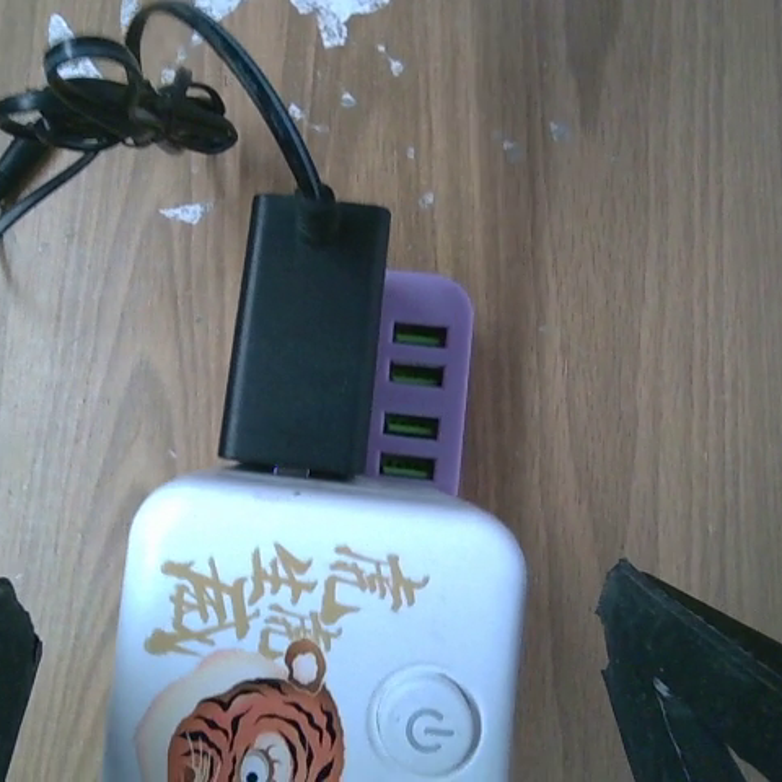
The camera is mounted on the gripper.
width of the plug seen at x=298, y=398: 2.5 cm
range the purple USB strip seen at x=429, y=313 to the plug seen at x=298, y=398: 5.6 cm
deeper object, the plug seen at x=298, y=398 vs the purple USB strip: the purple USB strip
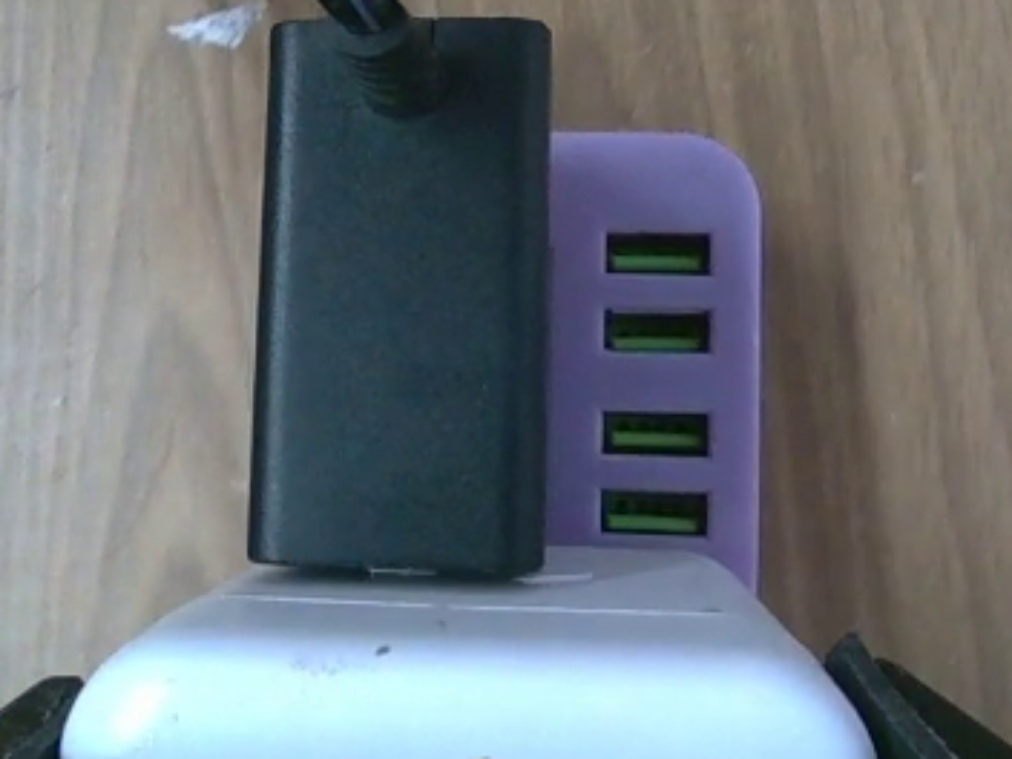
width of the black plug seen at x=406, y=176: 2.5 cm
